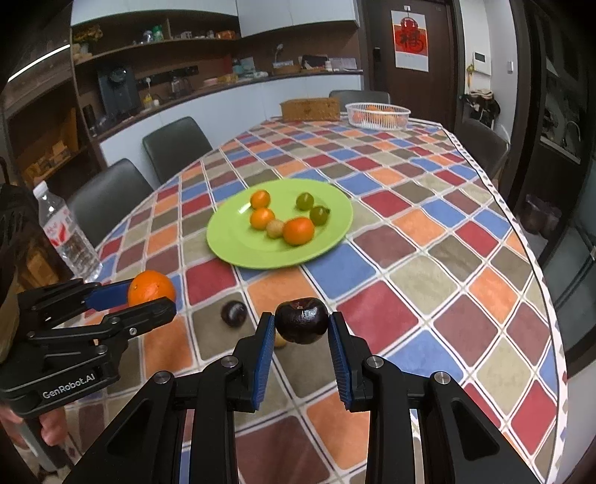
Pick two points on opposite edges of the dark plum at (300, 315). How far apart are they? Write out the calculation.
Physical span ≈ 2.5 cm
Opposite edges: (296, 299), (308, 344)
Span in the image = √((308 - 296)² + (344 - 299)²) = 47 px
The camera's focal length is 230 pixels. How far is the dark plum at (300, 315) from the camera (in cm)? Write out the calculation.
Depth = focal length × physical span / span in the image = 230 × 2.5 / 47 = 12.2 cm
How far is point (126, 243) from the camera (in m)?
0.375
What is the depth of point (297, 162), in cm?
51.9
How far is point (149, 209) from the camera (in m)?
0.468
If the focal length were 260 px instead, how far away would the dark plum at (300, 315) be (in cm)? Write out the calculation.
Depth = focal length × physical span / span in the image = 260 × 2.5 / 47 = 13.8 cm
